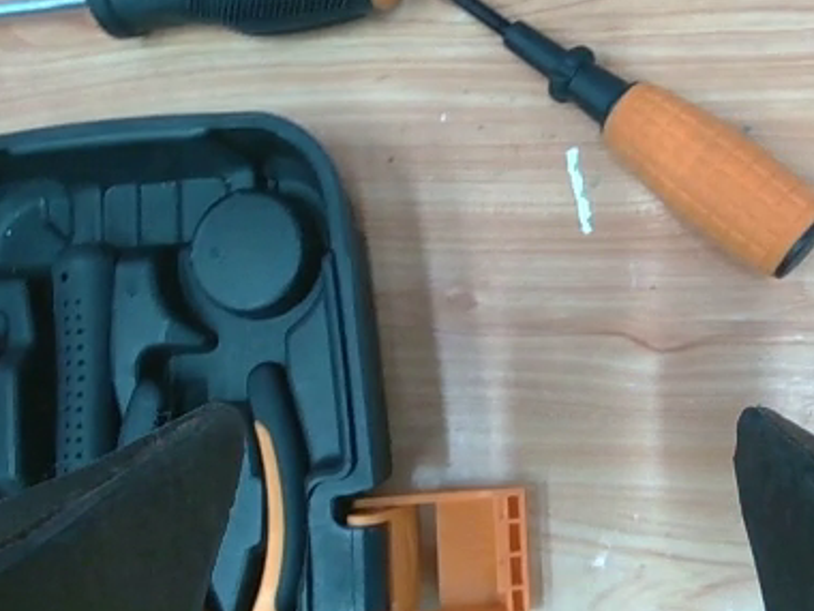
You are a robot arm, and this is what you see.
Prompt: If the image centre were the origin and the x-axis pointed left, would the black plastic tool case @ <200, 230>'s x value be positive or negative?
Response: Positive.

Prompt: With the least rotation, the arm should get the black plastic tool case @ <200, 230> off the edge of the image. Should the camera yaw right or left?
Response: Right.

